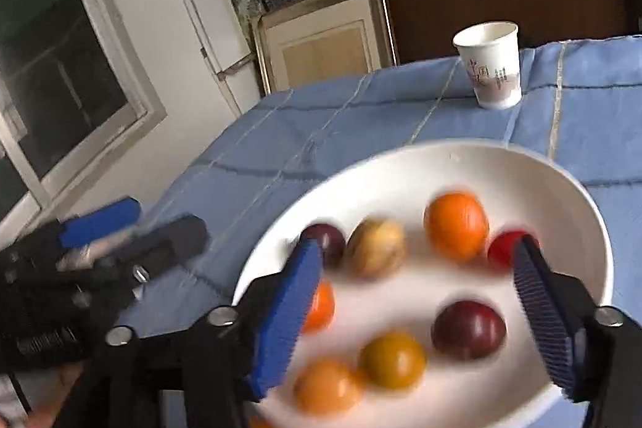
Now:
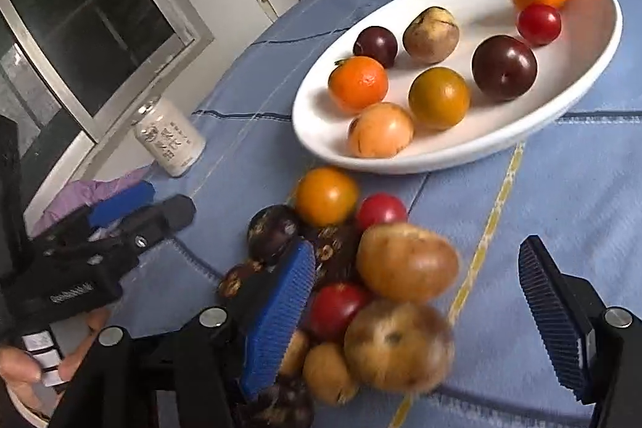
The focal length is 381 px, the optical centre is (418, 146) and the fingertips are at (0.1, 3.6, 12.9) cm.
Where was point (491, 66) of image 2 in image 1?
[453, 334]
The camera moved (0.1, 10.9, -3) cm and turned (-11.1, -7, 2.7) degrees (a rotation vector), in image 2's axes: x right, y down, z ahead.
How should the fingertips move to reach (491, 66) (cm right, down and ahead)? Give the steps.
In image 1: (453, 334)
Lens distortion: too large to triangulate
Depth by eye ≈ 21.8 cm
Right of the camera ≈ 4.3 cm
Down from the camera ≈ -4.7 cm
From the fingertips = (right, down, depth) − fingertips = (4.3, -4.7, 21.8) − (0.1, 3.6, 12.9) = (4.2, -8.3, 8.9) cm
Would closing now pinch that exact spot? no
